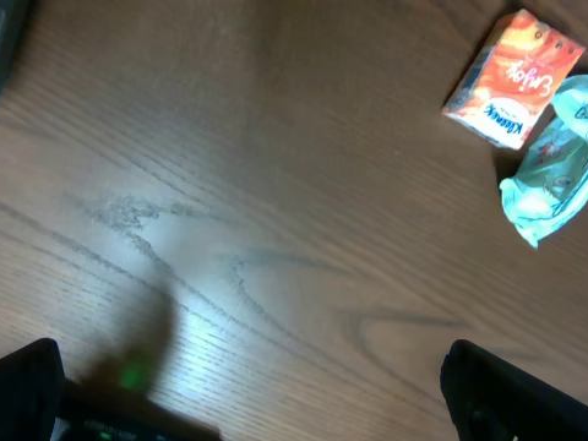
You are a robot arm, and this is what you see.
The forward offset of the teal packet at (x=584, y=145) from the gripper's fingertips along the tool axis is 19 cm.
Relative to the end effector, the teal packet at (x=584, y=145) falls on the right.
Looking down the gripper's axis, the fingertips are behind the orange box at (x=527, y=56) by 20 cm.
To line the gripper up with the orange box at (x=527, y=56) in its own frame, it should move 18 cm right and 6 cm up.
